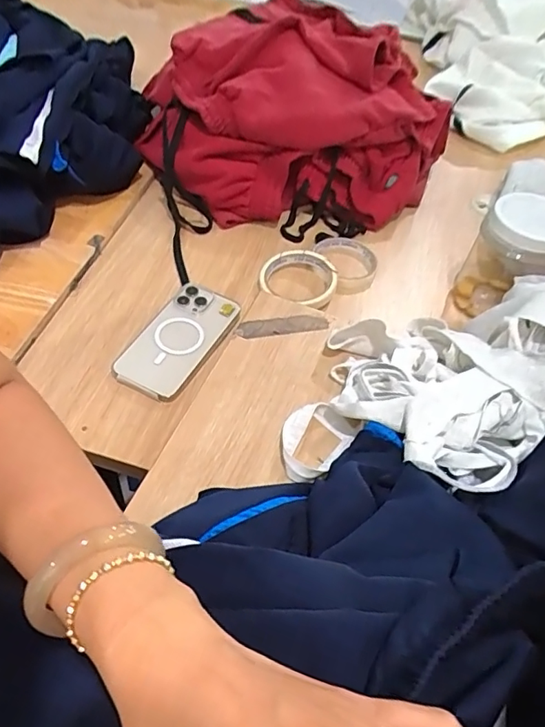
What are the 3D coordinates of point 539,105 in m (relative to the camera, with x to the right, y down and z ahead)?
(0.478, -0.458, 1.035)

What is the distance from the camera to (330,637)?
0.25 m

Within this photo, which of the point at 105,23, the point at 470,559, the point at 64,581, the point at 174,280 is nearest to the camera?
the point at 64,581

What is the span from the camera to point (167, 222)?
0.73m

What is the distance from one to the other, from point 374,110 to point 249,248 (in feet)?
0.78

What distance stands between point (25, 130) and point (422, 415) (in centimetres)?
54.2

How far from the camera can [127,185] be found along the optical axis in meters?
0.75

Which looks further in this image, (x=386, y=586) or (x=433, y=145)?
(x=433, y=145)

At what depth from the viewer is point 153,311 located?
0.60 meters

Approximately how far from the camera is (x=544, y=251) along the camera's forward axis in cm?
59.3

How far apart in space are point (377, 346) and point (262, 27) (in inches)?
19.61

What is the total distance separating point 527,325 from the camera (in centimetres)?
49.9

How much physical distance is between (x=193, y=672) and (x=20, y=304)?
512 mm

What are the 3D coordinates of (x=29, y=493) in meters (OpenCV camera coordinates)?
(-0.130, 0.069, 0.264)

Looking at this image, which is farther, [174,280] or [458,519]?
[174,280]

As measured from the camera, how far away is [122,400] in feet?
1.74

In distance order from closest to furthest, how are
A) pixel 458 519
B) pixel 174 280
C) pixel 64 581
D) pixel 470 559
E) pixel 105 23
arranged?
pixel 64 581 < pixel 470 559 < pixel 458 519 < pixel 174 280 < pixel 105 23

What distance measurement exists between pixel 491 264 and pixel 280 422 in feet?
1.40

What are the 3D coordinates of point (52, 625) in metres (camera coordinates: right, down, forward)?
(-0.107, 0.127, 0.234)

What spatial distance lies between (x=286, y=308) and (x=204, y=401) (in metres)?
0.16

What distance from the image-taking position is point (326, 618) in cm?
25.4

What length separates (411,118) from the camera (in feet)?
2.42
